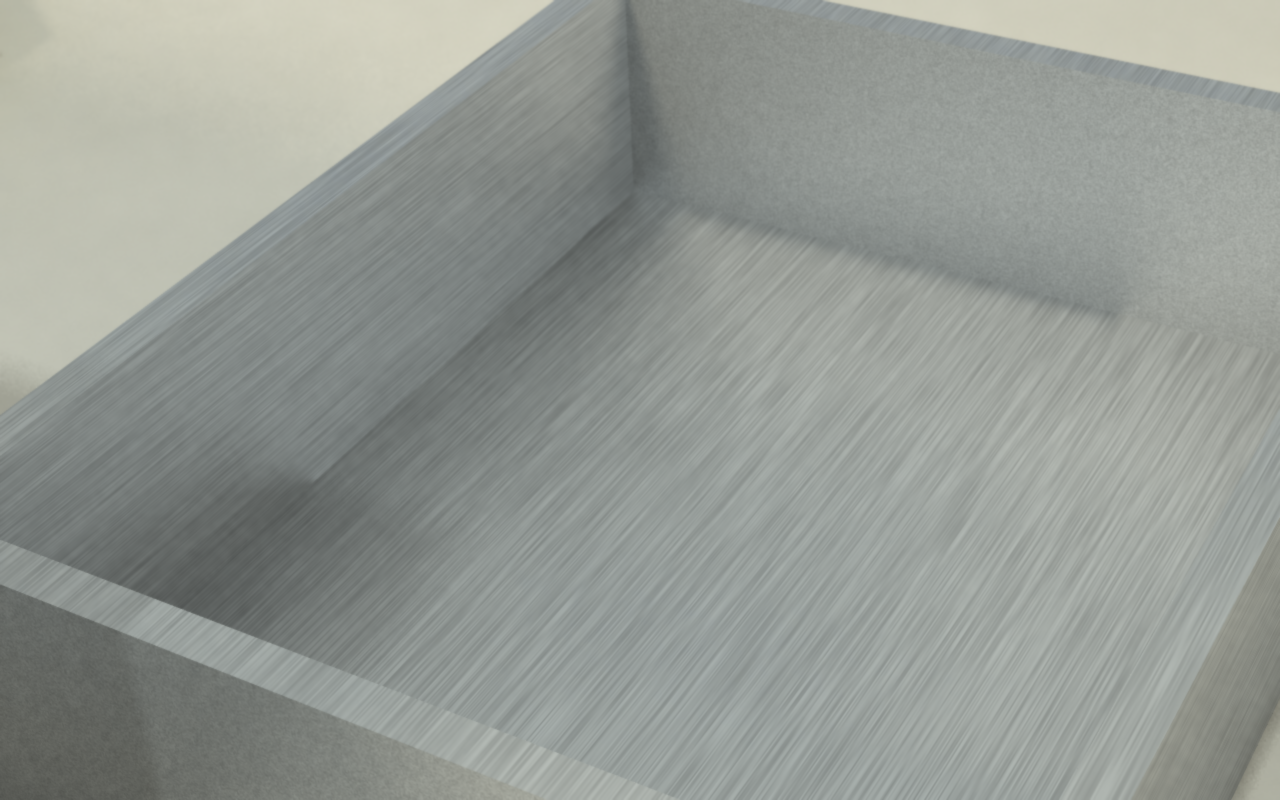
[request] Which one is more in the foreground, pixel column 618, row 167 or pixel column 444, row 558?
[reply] pixel column 444, row 558
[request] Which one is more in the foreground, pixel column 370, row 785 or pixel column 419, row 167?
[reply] pixel column 370, row 785
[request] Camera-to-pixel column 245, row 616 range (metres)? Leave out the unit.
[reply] 0.386
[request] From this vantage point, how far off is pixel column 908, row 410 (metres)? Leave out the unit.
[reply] 0.429
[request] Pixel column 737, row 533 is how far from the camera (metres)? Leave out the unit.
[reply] 0.400
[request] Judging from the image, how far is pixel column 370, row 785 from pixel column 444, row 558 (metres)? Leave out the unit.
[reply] 0.107
